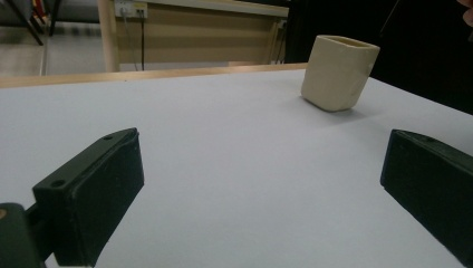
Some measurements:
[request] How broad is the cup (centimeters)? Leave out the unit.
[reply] 9.6
